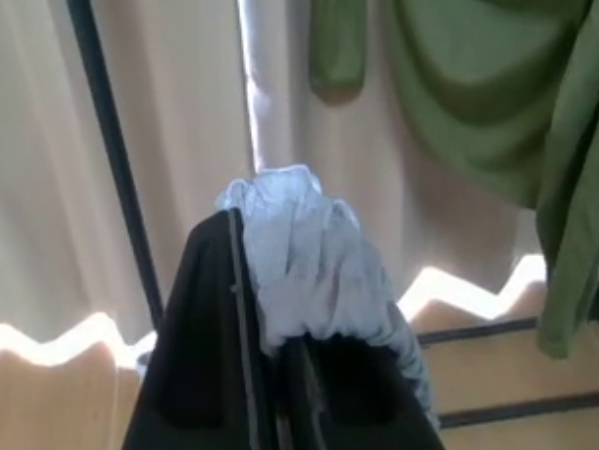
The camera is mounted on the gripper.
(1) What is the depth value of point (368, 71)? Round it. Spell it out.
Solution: ninety-three centimetres
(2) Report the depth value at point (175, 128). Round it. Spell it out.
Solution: ninety-six centimetres
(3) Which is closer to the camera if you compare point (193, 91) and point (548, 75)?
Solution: point (548, 75)
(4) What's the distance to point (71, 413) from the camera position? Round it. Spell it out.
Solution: one hundred twelve centimetres
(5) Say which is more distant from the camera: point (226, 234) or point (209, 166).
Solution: point (209, 166)
